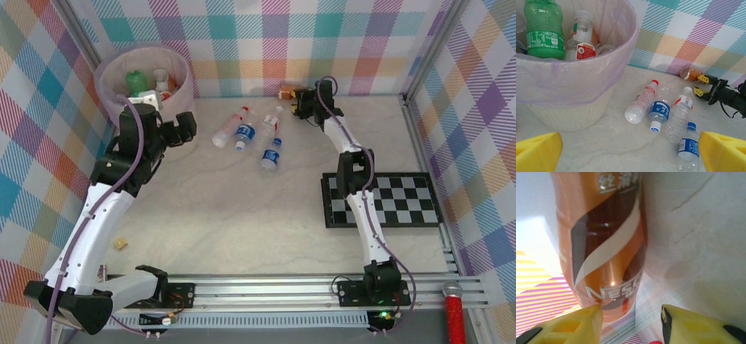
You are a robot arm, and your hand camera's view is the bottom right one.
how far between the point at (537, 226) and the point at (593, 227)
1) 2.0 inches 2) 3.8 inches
1

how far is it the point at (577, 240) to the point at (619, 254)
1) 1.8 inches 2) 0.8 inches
2

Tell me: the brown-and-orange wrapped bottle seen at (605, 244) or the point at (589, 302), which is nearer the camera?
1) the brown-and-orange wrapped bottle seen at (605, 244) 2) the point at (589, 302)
1

